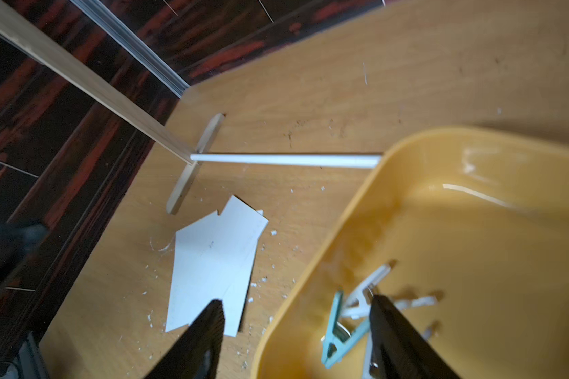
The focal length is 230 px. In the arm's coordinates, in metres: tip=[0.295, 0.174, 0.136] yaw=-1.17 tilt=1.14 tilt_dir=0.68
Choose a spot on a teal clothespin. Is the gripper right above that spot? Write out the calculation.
Teal clothespin: pixel (339, 342)
Going straight down, the gripper lands at: (376, 329)
Gap right in the image ≈ -0.026 m
Gap up in the image ≈ -0.008 m
Image right, in the arm's axes = (cos(yaw), sin(yaw)) = (cos(-1.17), sin(-1.17)) = (0.390, -0.921)
Image up, in the arm's axes = (-sin(yaw), cos(yaw)) = (0.921, 0.390)
Move = gap right · image right + gap up · image up = -0.026 · (0.390, -0.921) + (-0.008) · (0.921, 0.390) = (-0.018, 0.021) m
New position = tip + move = (0.295, 0.174) + (-0.018, 0.021) = (0.277, 0.195) m
Length of the move = √((-0.018)² + 0.021²) = 0.028 m
Lined up (within 0.02 m)? 0.028 ≥ 0.02, so no
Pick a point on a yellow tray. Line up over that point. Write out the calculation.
Yellow tray: pixel (486, 209)
Going straight down, the gripper lands at: (376, 329)
Gap right in the image ≈ 0.103 m
Gap up in the image ≈ 0.074 m
Image right, in the arm's axes = (cos(yaw), sin(yaw)) = (cos(-1.17), sin(-1.17)) = (0.390, -0.921)
Image up, in the arm's axes = (-sin(yaw), cos(yaw)) = (0.921, 0.390)
Move = gap right · image right + gap up · image up = 0.103 · (0.390, -0.921) + 0.074 · (0.921, 0.390) = (0.108, -0.066) m
New position = tip + move = (0.295, 0.174) + (0.108, -0.066) = (0.403, 0.108) m
Length of the move = √(0.108² + (-0.066)²) = 0.127 m
Lined up before the move (within 0.02 m)? 0.127 ≥ 0.02, so no
